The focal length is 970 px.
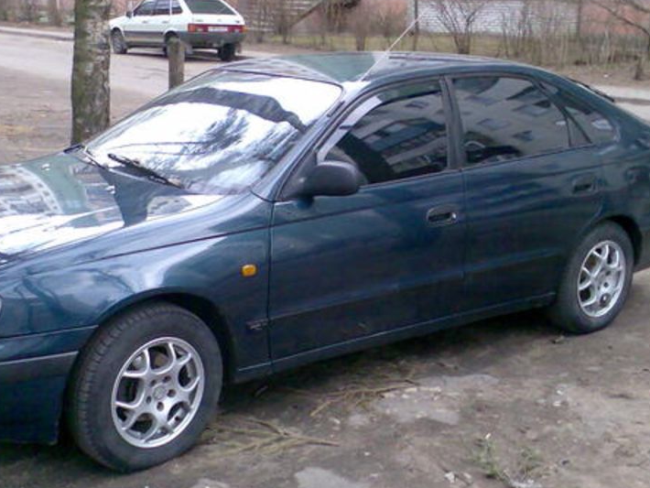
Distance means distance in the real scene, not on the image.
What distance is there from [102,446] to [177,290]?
2.09 ft

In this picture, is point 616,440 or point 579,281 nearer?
point 616,440

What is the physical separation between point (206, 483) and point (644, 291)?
348cm

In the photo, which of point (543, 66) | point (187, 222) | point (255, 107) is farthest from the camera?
point (543, 66)

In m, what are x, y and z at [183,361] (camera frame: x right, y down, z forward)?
(-0.55, 0.46, 3.80)

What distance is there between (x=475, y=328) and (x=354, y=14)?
23.2 m

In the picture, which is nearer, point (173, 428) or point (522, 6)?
point (173, 428)

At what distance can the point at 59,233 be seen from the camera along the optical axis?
370 centimetres

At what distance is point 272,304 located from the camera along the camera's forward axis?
4010 millimetres

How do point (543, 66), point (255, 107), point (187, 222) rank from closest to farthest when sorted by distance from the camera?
1. point (187, 222)
2. point (255, 107)
3. point (543, 66)

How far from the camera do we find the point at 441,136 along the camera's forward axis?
465 cm

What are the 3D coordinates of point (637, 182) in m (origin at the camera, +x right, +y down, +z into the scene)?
(1.72, -0.34, 5.39)

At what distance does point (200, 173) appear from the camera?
426 centimetres

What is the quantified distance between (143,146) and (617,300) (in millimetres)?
2735

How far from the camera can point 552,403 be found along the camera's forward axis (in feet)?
14.6

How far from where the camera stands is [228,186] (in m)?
4.10

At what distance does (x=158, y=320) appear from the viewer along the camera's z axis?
3686 mm

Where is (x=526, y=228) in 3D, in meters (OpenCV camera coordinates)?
(1.01, -0.08, 4.89)

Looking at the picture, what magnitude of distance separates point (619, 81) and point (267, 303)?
18.6m

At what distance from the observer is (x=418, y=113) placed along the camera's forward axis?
462cm

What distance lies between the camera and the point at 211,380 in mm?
3899

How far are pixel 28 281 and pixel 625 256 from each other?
3383mm

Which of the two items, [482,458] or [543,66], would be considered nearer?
[482,458]
